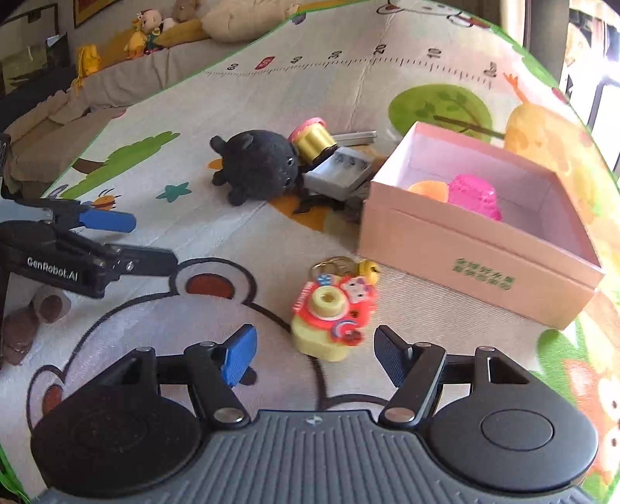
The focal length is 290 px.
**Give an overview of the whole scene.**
A mat printed with cartoon animals and trees is spread out, with a pink box, a dark plush toy and a few other small items on it. Black gripper parts with blue tips reach in from the bottom, and another black arm with blue on it comes in from the left. In the background, a beige sofa holds plush toys and cushions.

**Depth to the surface at (434,102), please.**
~14.4 inches

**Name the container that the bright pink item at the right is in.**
An open light pink box

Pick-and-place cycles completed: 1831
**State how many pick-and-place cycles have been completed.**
1831 pick-and-place cycles have been completed.

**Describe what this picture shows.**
A robot gripper is above a colorful play mat holding a small red and yellow toy, a black plush toy, and an open pink box with items in it.

